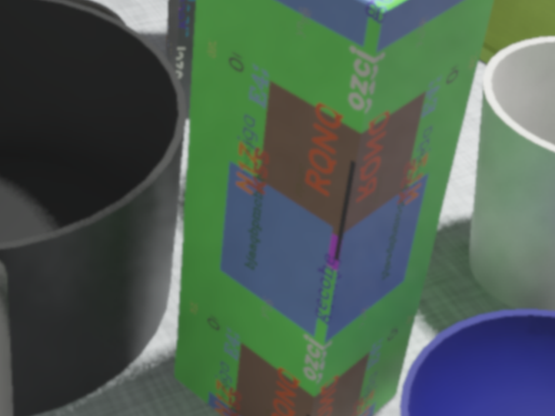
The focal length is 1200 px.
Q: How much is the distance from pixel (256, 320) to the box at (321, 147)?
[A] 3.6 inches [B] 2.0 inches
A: [A] 3.6 inches
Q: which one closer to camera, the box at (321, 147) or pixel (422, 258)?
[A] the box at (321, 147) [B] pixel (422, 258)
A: [A] the box at (321, 147)
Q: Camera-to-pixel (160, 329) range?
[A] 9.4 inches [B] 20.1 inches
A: [B] 20.1 inches
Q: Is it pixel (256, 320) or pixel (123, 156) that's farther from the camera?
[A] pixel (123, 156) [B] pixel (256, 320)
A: [A] pixel (123, 156)
